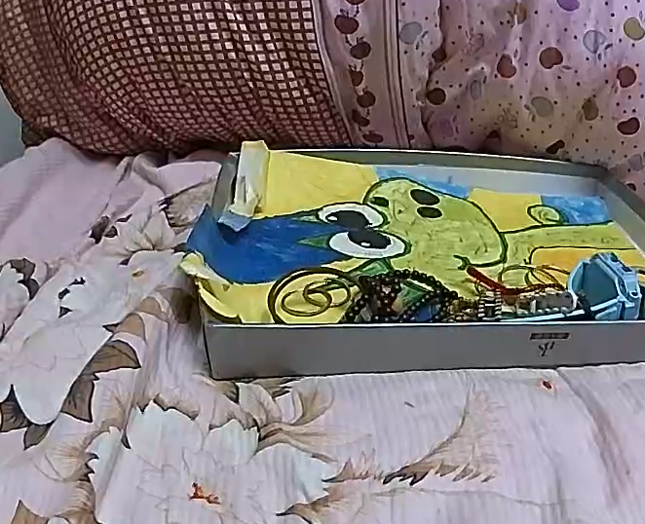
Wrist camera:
The camera depth at point x=361, y=158 is 51.1 cm.
The estimated depth of point x=578, y=287 from the camera is 35.0 cm.
As for point x=56, y=430 and point x=253, y=73, the farther away is point x=253, y=73.
Point x=169, y=417 and point x=66, y=176 are 36.9 cm apart.
